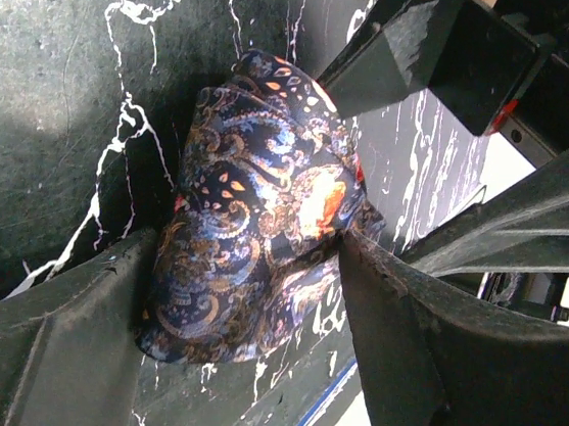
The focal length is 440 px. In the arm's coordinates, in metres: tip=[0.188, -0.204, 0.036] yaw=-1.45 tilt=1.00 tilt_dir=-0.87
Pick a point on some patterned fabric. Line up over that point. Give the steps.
Patterned fabric: at (272, 191)
Spot straight below the gripper: (246, 237)
Error right in the image ≈ -0.012 m, ignoring height (the point only appears right of the landing spot because of the viewpoint)
Error up in the image ≈ 0.026 m
Image right, in the arm's axes = (cos(yaw), sin(yaw)) = (cos(-1.45), sin(-1.45)) = (0.121, -0.993)
Image up, in the arm's axes = (-sin(yaw), cos(yaw)) = (0.993, 0.121)
Move = error right × image right + error up × image up = -0.012 × (0.121, -0.993) + 0.026 × (0.993, 0.121) = (0.024, 0.015) m
Goal = tip + move = (0.188, -0.204) + (0.024, 0.015) = (0.212, -0.189) m
Distance to move = √(0.024² + 0.015²) = 0.028 m
Lined up already (within 0.02 m)? 0.028 ≥ 0.02, so no
